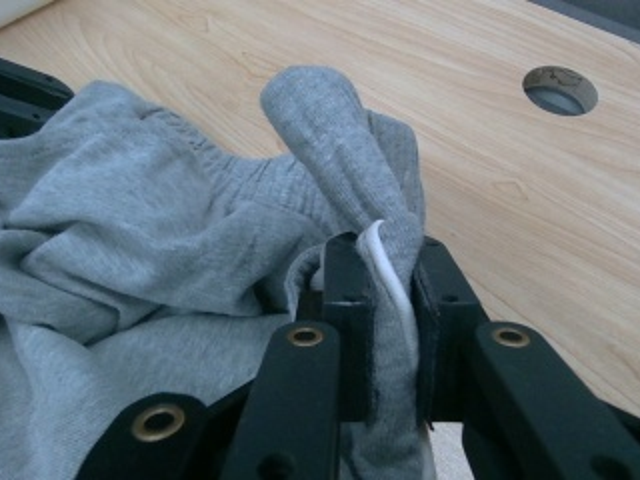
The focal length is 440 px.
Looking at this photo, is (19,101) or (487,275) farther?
(487,275)

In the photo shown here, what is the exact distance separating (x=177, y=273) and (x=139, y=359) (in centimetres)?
3.8

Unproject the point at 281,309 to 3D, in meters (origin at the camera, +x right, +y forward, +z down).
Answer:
(-0.016, 0.186, 0.029)

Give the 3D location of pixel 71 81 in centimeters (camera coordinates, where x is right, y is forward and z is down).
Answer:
(-16.9, 30.2, -10.8)

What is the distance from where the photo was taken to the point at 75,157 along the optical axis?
0.578 ft

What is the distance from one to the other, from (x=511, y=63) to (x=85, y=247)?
29.0cm

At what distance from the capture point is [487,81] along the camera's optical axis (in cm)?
29.1

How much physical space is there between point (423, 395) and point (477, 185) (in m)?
0.189

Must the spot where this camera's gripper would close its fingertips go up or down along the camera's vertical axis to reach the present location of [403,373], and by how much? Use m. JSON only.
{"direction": "down", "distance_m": 0.019}

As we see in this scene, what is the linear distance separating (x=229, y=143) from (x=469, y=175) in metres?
0.145

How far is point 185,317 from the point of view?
184 millimetres

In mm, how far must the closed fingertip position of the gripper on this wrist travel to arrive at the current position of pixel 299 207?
80

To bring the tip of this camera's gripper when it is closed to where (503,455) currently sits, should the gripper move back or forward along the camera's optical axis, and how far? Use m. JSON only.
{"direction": "back", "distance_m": 0.053}

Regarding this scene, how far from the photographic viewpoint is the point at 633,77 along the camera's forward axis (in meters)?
0.289

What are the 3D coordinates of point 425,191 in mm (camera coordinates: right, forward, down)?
(60, 245, -28)

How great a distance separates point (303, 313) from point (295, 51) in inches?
10.67

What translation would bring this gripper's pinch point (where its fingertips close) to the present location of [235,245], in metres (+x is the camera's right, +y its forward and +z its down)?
(-0.048, 0.061, -0.004)

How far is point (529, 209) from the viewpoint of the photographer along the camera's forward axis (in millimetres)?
237

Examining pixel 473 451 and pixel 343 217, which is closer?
pixel 473 451

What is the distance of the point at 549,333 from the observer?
0.200 m

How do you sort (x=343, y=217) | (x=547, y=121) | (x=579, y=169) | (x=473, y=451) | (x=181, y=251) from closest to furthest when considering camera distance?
(x=473, y=451) → (x=343, y=217) → (x=181, y=251) → (x=579, y=169) → (x=547, y=121)

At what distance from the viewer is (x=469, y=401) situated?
2.88 inches

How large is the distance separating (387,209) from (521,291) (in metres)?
0.149

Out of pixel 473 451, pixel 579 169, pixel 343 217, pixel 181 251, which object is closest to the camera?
pixel 473 451

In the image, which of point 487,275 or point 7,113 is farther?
point 487,275

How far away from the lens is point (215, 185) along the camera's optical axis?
0.197m

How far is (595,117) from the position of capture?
0.890 ft
